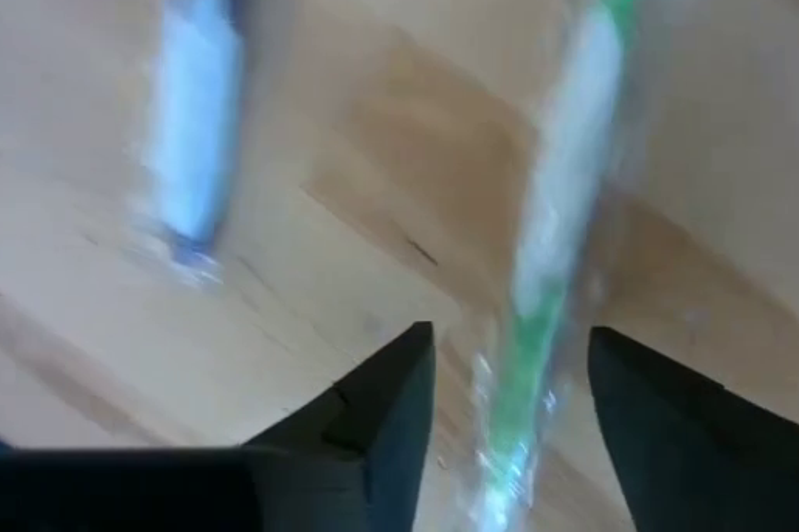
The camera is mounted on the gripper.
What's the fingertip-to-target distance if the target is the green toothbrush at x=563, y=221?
That's about 29 mm.

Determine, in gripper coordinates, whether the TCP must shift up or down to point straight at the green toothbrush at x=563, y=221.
Move up.

